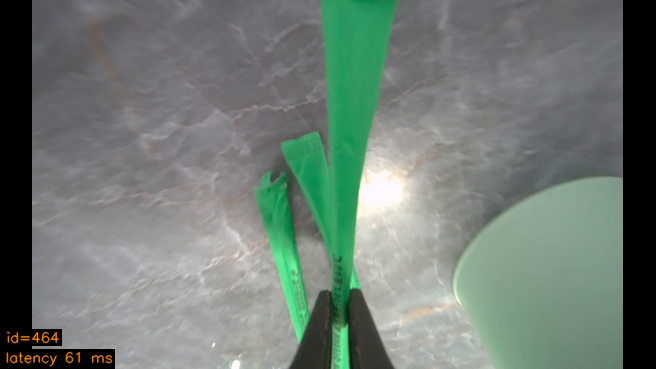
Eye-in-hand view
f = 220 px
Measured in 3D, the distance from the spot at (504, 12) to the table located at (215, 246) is 0.141 m.
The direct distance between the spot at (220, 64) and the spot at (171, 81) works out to 0.017 m.
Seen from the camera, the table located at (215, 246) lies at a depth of 0.110 m.
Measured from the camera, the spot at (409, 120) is 0.080 m away.
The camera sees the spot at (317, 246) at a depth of 0.112 m.
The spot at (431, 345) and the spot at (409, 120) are 0.175 m apart.
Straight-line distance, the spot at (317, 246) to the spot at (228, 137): 0.063 m.
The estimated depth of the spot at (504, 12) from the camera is 0.064 m.
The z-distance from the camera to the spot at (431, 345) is 0.172 m.
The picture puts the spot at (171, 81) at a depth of 0.072 m.
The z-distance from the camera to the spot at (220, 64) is 0.070 m.
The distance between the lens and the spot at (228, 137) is 0.082 m.
